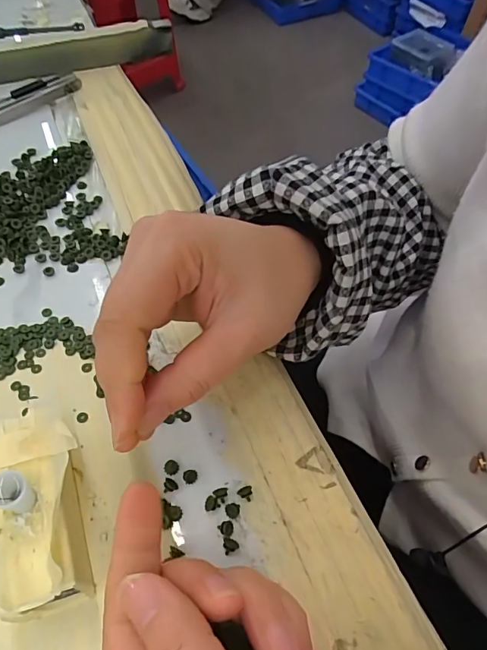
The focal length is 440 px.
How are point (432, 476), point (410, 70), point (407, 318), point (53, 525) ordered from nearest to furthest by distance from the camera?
point (53, 525), point (432, 476), point (407, 318), point (410, 70)

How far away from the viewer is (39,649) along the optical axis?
0.15 meters

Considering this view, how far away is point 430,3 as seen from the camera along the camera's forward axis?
2.07 meters

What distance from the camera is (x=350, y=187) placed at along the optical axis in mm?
253

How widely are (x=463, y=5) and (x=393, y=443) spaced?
7.523 feet

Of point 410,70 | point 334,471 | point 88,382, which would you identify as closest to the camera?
point 334,471

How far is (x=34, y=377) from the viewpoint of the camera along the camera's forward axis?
0.23 m

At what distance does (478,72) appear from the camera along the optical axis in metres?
0.25

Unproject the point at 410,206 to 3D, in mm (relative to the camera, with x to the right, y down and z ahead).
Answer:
(103, -71, 302)

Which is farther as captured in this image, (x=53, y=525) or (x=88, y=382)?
(x=88, y=382)

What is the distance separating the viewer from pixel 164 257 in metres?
0.16

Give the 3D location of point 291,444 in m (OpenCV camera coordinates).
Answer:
(0.023, 0.064, 0.220)

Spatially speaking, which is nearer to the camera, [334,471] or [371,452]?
[334,471]

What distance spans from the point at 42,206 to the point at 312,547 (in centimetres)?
28.7

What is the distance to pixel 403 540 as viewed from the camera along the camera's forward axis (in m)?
0.33

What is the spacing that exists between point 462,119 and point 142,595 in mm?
276

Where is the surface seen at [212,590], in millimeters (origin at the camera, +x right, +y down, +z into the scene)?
(-10, 82, 122)

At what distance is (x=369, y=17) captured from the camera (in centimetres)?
244.0

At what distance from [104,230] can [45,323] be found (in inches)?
3.25

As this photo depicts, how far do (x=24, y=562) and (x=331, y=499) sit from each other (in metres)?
0.14

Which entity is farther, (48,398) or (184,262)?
(48,398)

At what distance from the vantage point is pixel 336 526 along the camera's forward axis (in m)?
0.20
